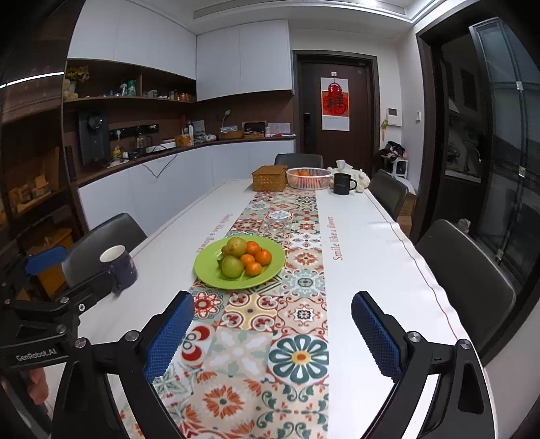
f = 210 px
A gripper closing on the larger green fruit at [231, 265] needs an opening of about 51 mm.
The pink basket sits 1037 mm from the camera.
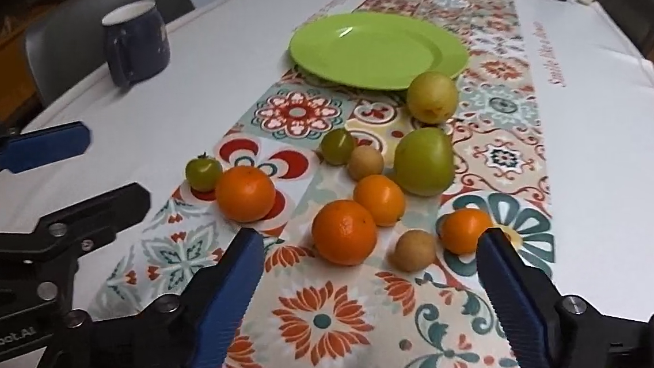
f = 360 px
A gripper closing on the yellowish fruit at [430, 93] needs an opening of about 46 mm.
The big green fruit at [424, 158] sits 241 mm from the camera.
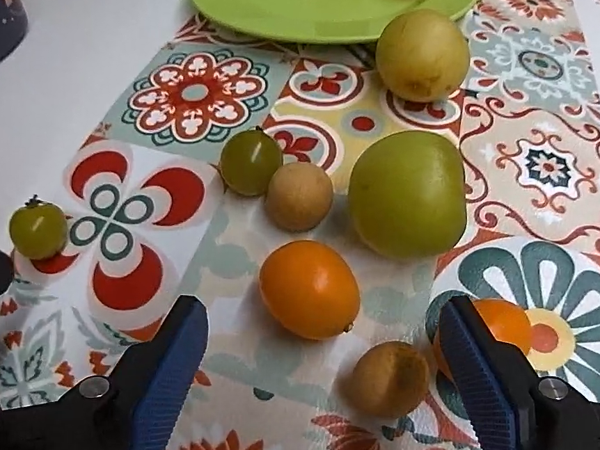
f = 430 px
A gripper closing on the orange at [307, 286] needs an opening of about 31 mm.
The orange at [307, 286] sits 138 mm from the camera.
